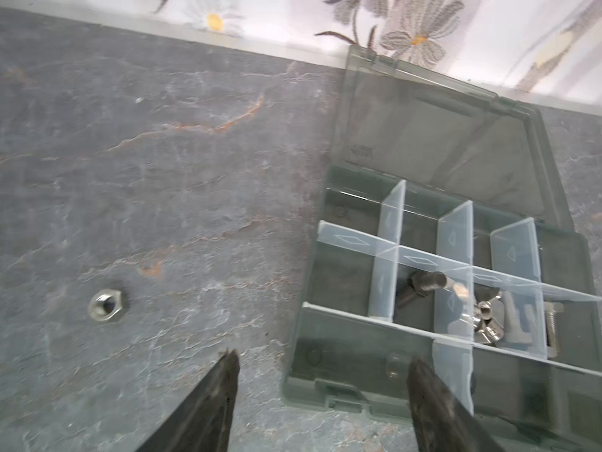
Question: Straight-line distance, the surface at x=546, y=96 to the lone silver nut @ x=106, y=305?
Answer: ~681 millimetres.

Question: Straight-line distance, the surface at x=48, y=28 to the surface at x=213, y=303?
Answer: ~358 millimetres.

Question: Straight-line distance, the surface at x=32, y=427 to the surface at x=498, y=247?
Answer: ~452 millimetres.

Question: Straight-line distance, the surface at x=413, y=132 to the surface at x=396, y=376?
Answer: ~275 millimetres.

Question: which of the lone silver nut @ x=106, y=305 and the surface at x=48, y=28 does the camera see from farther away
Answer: The surface at x=48, y=28.

